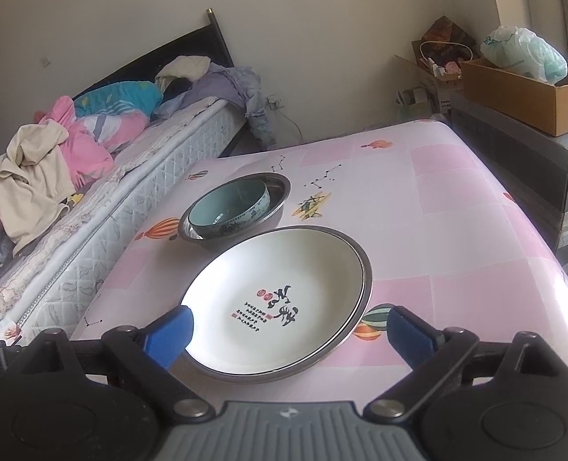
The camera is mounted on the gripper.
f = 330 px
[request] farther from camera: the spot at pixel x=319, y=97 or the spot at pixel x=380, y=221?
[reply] The spot at pixel x=319, y=97
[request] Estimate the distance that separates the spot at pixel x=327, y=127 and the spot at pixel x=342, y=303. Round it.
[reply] 6 ft
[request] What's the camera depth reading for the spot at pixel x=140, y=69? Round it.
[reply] 6 ft
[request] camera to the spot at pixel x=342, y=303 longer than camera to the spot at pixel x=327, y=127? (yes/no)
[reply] No
